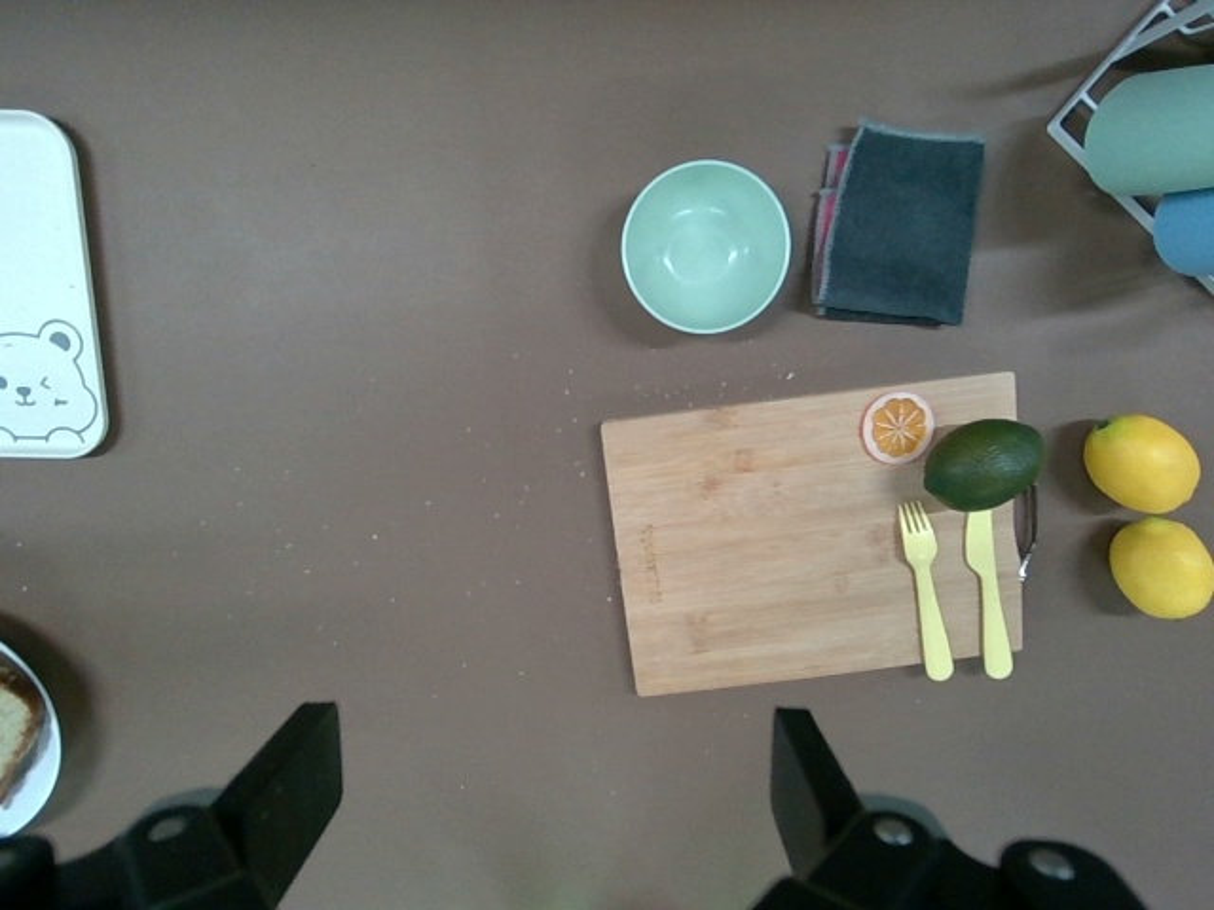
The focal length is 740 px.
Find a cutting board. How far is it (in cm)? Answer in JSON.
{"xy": [765, 573], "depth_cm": 60.1}
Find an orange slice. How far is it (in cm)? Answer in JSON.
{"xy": [900, 421], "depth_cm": 57.5}
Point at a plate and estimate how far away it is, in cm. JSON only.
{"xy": [35, 785], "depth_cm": 63.6}
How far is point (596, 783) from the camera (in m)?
0.652
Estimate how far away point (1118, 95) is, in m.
0.491
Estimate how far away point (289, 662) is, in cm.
63.7
